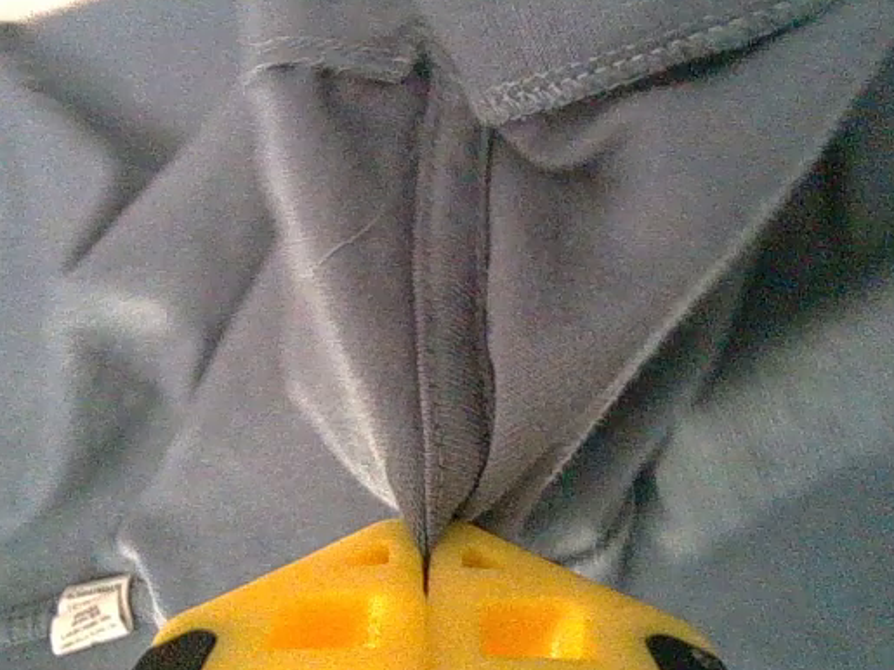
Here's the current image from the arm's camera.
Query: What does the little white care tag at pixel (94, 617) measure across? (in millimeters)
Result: 17 mm
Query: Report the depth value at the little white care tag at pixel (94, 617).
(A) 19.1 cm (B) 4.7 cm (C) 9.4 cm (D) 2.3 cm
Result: A
